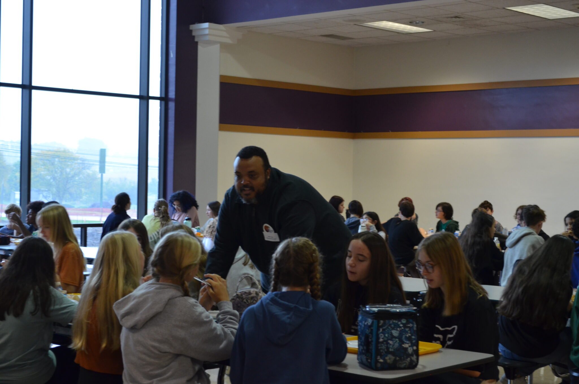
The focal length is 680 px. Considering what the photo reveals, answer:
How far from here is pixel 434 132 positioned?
1160cm

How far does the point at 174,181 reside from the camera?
10367mm

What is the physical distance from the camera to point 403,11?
9.07 meters

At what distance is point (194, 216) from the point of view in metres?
8.45

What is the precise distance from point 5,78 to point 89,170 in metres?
1.75

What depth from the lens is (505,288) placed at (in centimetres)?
412

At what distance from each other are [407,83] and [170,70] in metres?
4.23

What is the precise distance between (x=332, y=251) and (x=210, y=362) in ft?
2.71

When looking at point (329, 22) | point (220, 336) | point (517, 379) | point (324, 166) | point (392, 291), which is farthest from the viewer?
point (324, 166)

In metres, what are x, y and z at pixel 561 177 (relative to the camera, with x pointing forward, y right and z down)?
(10.27, 4.13, -0.23)

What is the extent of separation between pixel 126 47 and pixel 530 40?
623 centimetres

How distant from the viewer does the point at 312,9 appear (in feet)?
30.3

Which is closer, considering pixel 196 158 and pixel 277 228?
pixel 277 228

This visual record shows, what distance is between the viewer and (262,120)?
11.5m

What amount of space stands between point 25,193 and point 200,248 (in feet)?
23.9

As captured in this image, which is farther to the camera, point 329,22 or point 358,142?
point 358,142

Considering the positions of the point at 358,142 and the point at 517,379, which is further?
the point at 358,142

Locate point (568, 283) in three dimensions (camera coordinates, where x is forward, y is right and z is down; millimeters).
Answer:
(3998, 1647, 541)

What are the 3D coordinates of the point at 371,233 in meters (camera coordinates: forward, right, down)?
(3.22, 0.39, 0.20)

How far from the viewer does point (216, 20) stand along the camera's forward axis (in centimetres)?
1043

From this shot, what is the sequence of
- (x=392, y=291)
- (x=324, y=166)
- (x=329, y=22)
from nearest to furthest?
(x=392, y=291) → (x=329, y=22) → (x=324, y=166)

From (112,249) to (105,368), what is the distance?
1.75 feet

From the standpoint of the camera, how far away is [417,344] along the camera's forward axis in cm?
253
